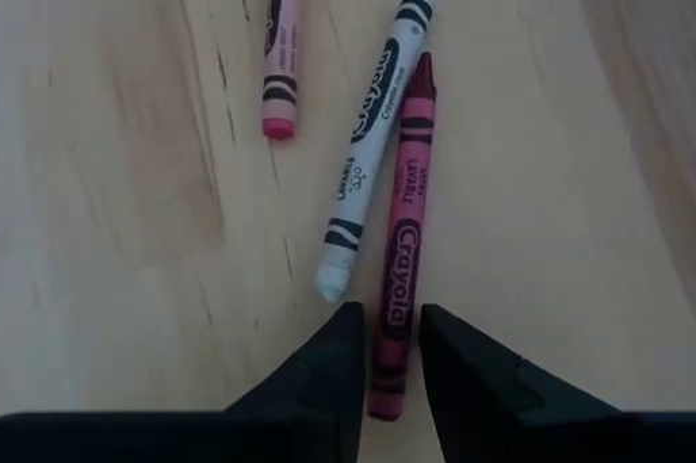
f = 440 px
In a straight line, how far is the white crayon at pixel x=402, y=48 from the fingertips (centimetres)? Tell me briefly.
Straight-line range from the fingertips to the white crayon at pixel x=402, y=48: 6.9 cm.
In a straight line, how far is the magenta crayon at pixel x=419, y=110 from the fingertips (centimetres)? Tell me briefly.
Straight-line range from the fingertips to the magenta crayon at pixel x=419, y=110: 5.3 cm.
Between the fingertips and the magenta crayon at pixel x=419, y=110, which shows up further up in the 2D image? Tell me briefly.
The magenta crayon at pixel x=419, y=110 is further up in the 2D image.
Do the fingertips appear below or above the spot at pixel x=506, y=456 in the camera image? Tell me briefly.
In the camera image, the fingertips are above the spot at pixel x=506, y=456.
